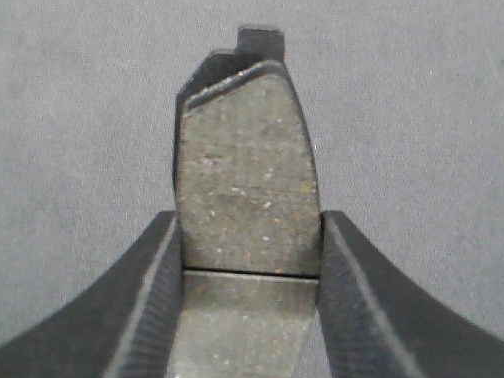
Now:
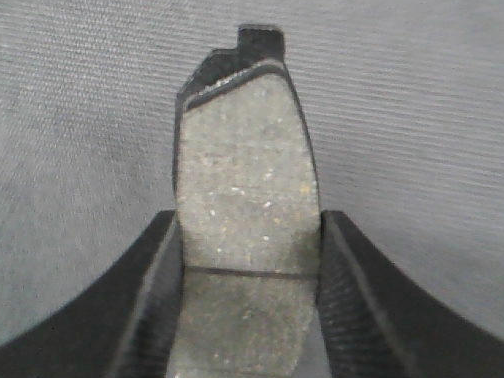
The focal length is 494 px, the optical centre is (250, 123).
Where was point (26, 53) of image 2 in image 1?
[16, 16]
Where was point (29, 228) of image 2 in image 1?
[10, 108]
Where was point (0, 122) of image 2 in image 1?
out of view
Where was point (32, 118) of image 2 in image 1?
[17, 48]
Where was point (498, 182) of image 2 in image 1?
hidden
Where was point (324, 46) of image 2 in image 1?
out of view
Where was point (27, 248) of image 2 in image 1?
[7, 119]
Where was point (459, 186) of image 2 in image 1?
hidden
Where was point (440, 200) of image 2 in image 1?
hidden
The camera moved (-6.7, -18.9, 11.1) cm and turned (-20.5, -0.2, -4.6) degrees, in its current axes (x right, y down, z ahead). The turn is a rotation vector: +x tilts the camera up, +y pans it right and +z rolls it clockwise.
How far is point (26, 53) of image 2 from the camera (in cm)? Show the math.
Same point in image 1: (16, 16)
Lens distortion: small
With the camera's turn undone = (16, 16) rotated by (20.5, 0.2, 4.6) degrees = (-3, -217)
Disparity in y = -217 - 53 = -270 px
Pixels from centre = -217 - 123 = -340 px
Depth = (focal length * move down - pixels from centre * move ahead) / disparity = (494 * (-18.9) - (-340) * 11.1) / (-270) = (-9336.6 - (-3774)) / (-270) = -5562.6 / (-270) = 20.6 cm
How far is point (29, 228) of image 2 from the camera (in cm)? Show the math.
Same point in image 1: (10, 108)
Lens distortion: small
With the camera's turn undone = (10, 108) rotated by (20.5, 0.2, 4.6) degrees = (1, -100)
Disparity in y = -100 - 228 = -328 px
Pixels from centre = -100 - 123 = -223 px
Depth = (focal length * move down - pixels from centre * move ahead) / disparity = (494 * (-18.9) - (-223) * 11.1) / (-328) = (-9336.6 - (-2475.3)) / (-328) = -6861.3 / (-328) = 20.9 cm
